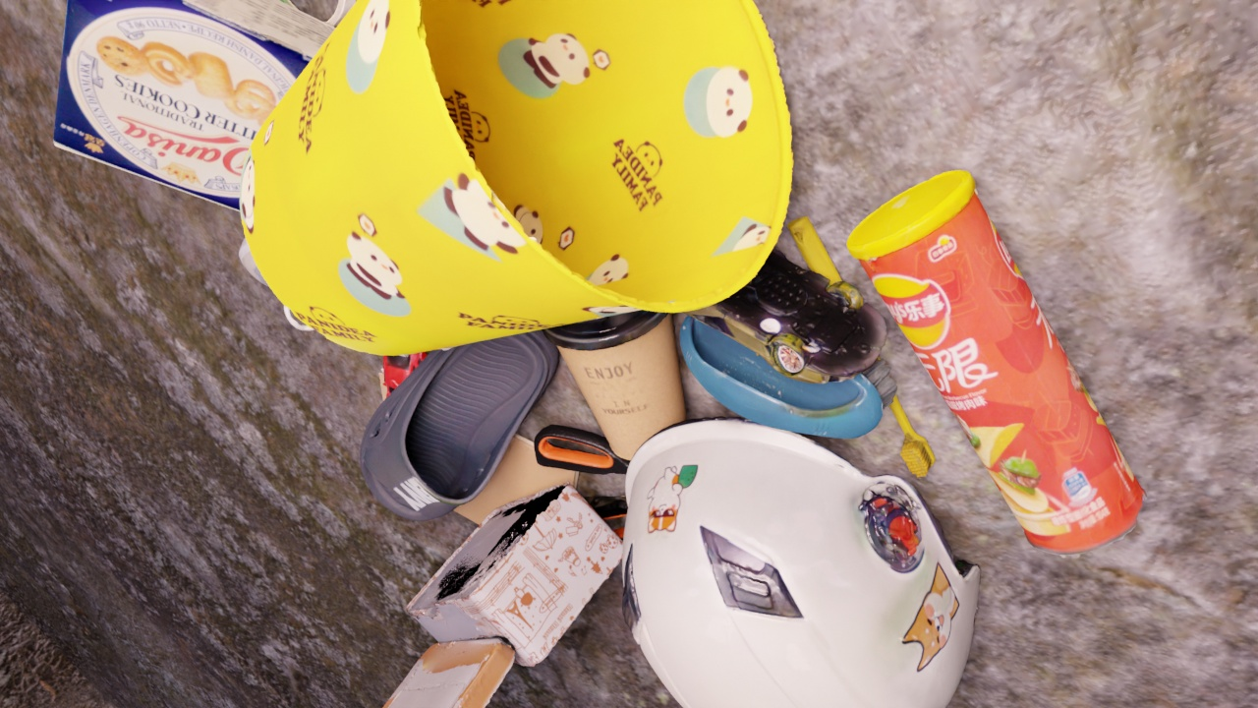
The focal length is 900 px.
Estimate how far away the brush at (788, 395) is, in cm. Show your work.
Opposite edges: (678, 346), (883, 414)
True size across the view ≈ 13.5 cm
Apparent size = sqrt((883 - 678)^2 + (414 - 346)^2) = 216 px
Distance from the camera = focal length * true size / apparent size = 900 * 13.5 / 216 = 56.2 cm
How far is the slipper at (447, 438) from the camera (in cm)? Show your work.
Opposite edges: (537, 331), (410, 519)
True size across the view ≈ 18.7 cm
Apparent size = sqrt((537 - 410)^2 + (519 - 331)^2) = 227 px
Distance from the camera = focal length * true size / apparent size = 900 * 18.7 / 227 = 74.1 cm
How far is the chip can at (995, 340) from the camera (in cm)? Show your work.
Opposite edges: (899, 193), (1093, 548)
True size across the view ≈ 22.3 cm
Apparent size = sqrt((1093 - 899)^2 + (548 - 193)^2) = 405 px
Distance from the camera = focal length * true size / apparent size = 900 * 22.3 / 405 = 49.6 cm
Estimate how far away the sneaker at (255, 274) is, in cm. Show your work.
Opposite edges: (238, 247), (420, 360)
True size across the view ≈ 16.8 cm
Apparent size = sqrt((420 - 238)^2 + (360 - 247)^2) = 214 px
Distance from the camera = focal length * true size / apparent size = 900 * 16.8 / 214 = 70.7 cm
